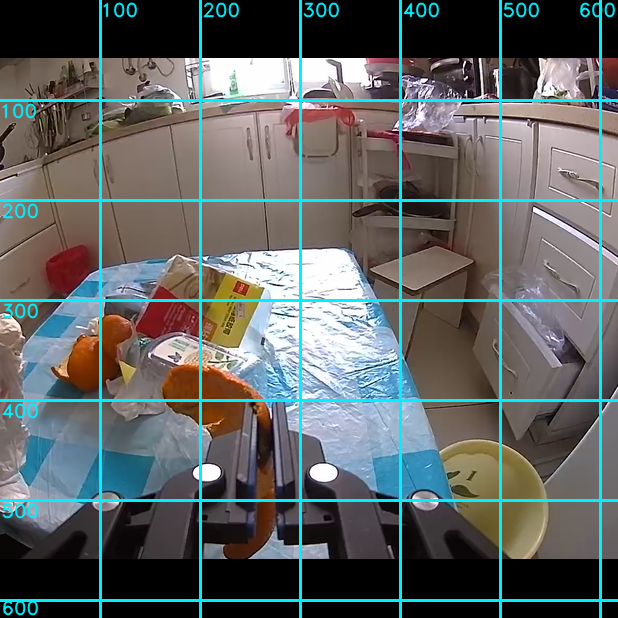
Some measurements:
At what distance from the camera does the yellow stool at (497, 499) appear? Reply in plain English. The depth of the yellow stool at (497, 499) is 40.9 cm.
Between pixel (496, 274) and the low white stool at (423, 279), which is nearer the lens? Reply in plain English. Looking at the low white stool at (423, 279) and pixel (496, 274), the camera sits closer to pixel (496, 274).
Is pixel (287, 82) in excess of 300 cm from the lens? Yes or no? no
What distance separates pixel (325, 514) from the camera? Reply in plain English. The image puts pixel (325, 514) at a depth of 6.5 cm.
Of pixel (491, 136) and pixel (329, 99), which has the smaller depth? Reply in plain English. Of pixel (491, 136) and pixel (329, 99), the camera is closer to pixel (491, 136).
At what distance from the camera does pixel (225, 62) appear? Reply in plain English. Pixel (225, 62) lies at roughly 144.9 cm from the camera.
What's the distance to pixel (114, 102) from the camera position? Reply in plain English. The depth of pixel (114, 102) is 142.3 cm.
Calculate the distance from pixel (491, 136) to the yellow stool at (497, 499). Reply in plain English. Pixel (491, 136) and the yellow stool at (497, 499) sit about 93.2 cm from each other.
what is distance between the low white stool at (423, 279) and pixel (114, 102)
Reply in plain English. The estimated distance from pixel (114, 102) to the low white stool at (423, 279) is 199.0 cm.
